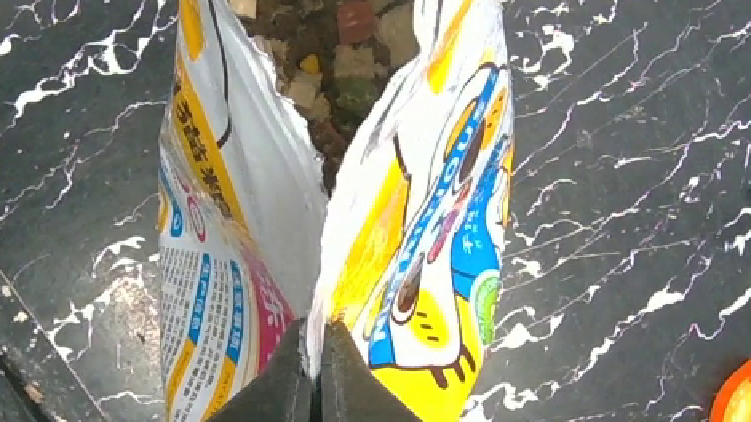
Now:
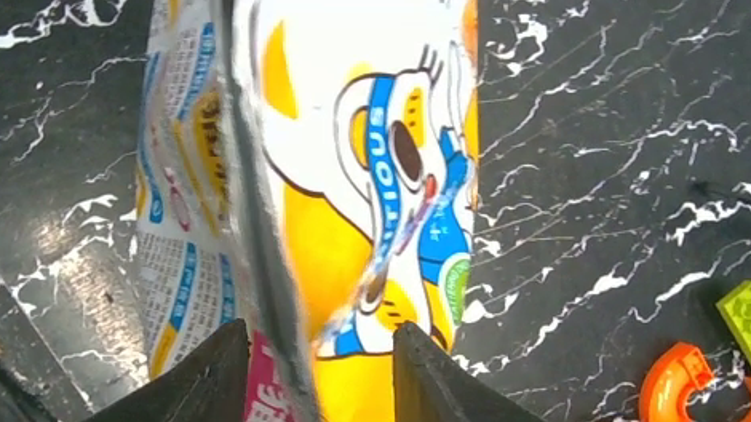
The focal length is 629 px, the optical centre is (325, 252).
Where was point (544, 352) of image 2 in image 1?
[597, 376]
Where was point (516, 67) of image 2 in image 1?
[544, 80]
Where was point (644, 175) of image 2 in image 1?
[694, 181]
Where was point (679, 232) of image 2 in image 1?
[739, 240]
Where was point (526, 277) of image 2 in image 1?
[571, 297]
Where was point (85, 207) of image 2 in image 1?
[115, 249]
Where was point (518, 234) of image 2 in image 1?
[559, 252]
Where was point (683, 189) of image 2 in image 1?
[739, 194]
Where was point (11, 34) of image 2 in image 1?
[39, 88]
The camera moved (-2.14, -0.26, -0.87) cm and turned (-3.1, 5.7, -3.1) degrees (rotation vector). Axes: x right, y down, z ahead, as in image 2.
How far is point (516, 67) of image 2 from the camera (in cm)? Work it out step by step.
Match in image 1: (544, 80)
Lens distortion: small
With the camera's turn undone = (544, 80) rotated by (3.1, -5.7, 3.1) degrees = (488, 59)
Parallax in x = 488 − 516 = -28 px
Pixels from centre = 488 − 325 = 163 px
Depth = (focal length × move right − pixels from centre × move ahead) ÷ parallax = (629 × (-2.14) − 163 × (-0.87)) ÷ (-28) = (-1346.06 − (-141.81)) ÷ (-28) = -1204.25 ÷ (-28) = 43.0 cm
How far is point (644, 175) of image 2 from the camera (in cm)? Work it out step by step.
Match in image 1: (694, 181)
Lens distortion: small
With the camera's turn undone = (694, 181) rotated by (3.1, -5.7, 3.1) degrees = (620, 168)
Parallax in x = 620 − 644 = -24 px
Pixels from centre = 620 − 325 = 295 px
Depth = (focal length × move right − pixels from centre × move ahead) ÷ parallax = (629 × (-2.14) − 295 × (-0.87)) ÷ (-24) = (-1346.06 − (-256.65)) ÷ (-24) = -1089.41 ÷ (-24) = 45.4 cm
